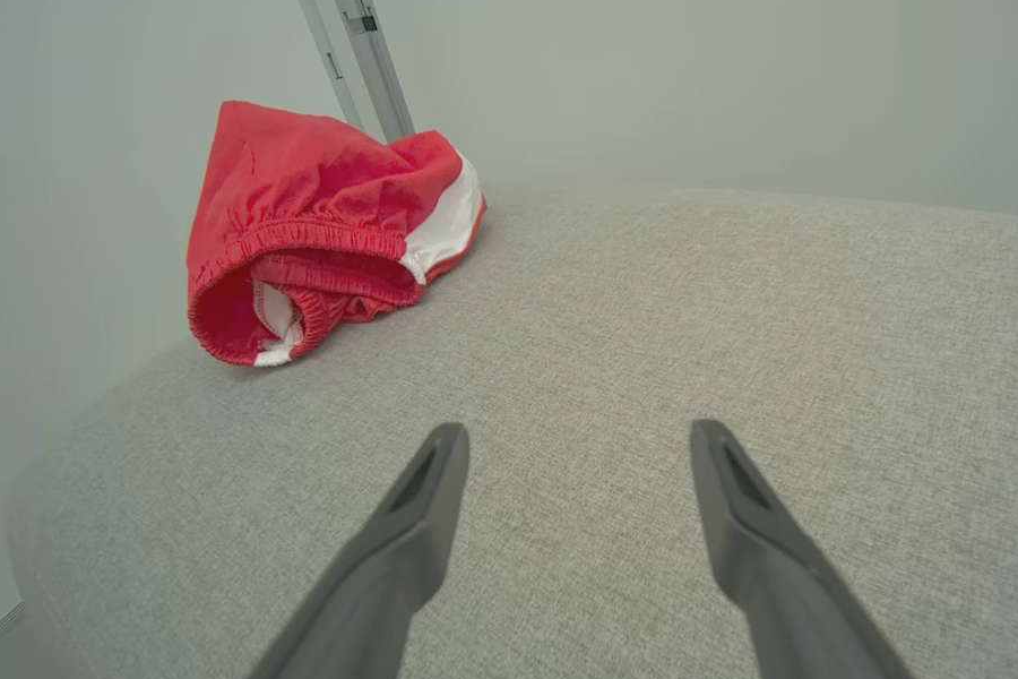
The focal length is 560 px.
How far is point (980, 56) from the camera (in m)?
0.508
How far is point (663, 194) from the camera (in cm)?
44.6
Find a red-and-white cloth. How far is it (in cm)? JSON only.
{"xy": [339, 215], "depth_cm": 33.2}
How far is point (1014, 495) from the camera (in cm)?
18.0
